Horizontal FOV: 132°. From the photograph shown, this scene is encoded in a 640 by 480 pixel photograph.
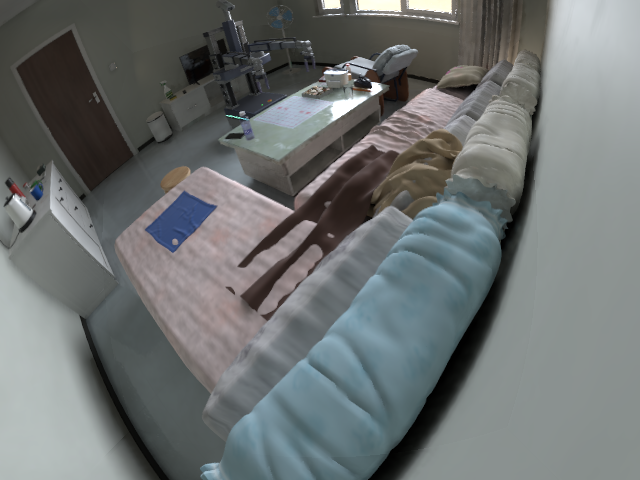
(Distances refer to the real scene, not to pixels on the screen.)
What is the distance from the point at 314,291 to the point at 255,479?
439 millimetres

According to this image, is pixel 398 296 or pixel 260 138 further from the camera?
pixel 260 138

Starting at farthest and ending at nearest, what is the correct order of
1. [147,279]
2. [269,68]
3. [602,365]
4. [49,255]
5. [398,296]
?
[269,68], [49,255], [147,279], [398,296], [602,365]

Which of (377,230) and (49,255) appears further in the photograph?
(49,255)

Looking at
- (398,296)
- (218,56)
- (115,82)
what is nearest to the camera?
(398,296)

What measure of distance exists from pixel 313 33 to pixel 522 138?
4.271 metres

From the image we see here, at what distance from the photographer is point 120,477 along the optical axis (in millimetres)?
614

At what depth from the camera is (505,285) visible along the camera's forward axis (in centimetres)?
44.8

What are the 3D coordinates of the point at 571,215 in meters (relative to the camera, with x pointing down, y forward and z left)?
(-0.027, 0.212, -0.273)

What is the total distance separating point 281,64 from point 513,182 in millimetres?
4905

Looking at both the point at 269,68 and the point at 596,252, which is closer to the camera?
the point at 596,252

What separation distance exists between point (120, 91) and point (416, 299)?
12.833 ft

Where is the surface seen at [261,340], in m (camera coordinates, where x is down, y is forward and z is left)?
(0.233, 0.605, 0.136)

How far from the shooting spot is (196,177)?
151.1cm

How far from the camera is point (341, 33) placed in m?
3.346

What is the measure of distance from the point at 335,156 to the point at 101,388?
2.251 m

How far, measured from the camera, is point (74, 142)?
230.0cm

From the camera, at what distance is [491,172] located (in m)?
0.589

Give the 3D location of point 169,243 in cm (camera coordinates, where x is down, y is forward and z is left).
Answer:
(1.7, 119.3, 72.1)

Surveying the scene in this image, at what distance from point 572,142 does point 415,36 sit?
3.597 metres

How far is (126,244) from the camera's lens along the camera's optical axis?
1252 mm

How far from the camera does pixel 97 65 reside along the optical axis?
2073 millimetres

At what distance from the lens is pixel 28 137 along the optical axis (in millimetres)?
1747
